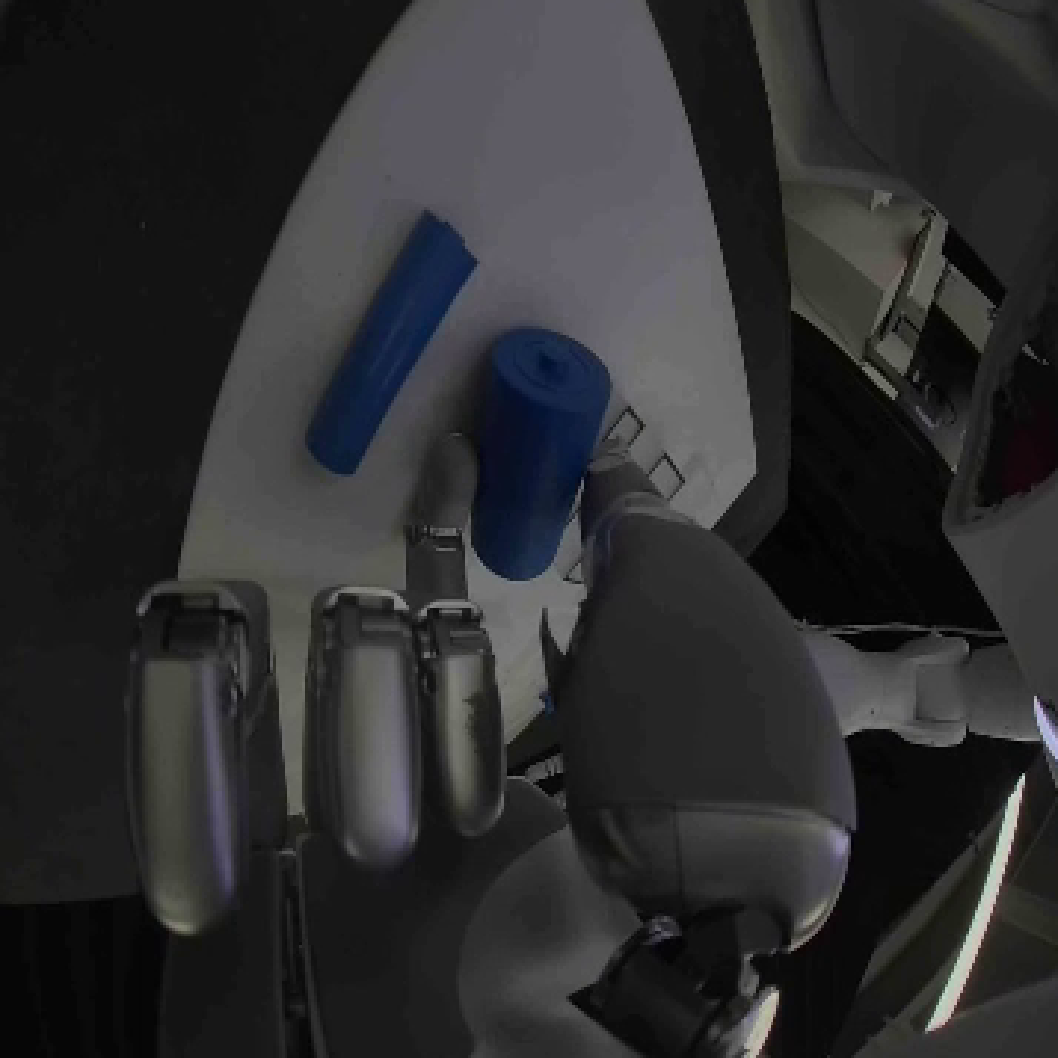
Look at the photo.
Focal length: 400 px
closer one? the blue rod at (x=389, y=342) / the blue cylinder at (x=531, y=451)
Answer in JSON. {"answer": "blue rod"}
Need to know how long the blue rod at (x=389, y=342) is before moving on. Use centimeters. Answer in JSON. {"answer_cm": 5.3}
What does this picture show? A robot hand with metallic fingers reaches over a pale surface, with its finger and thumb around one of two blue objects.
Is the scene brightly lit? No, it's quite dark.
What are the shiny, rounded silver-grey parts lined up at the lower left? They are fingers of the robot's hand.
